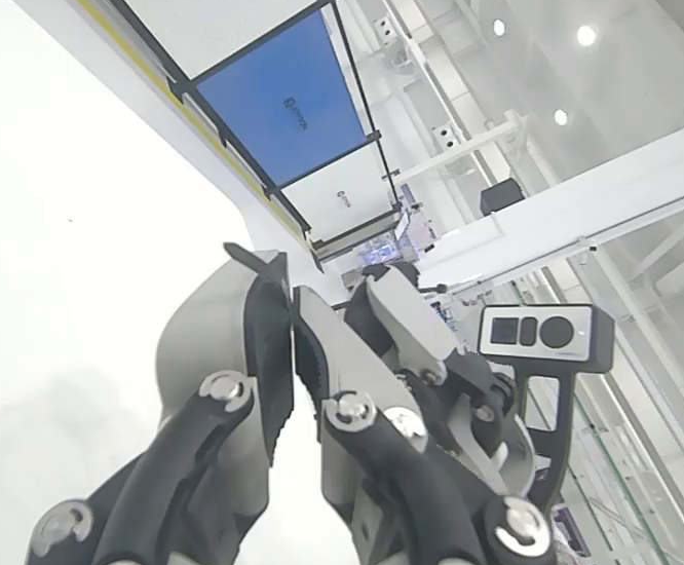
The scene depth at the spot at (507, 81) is 5.8 m.
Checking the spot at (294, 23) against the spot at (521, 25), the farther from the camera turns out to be the spot at (521, 25).
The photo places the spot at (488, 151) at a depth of 5.6 m.
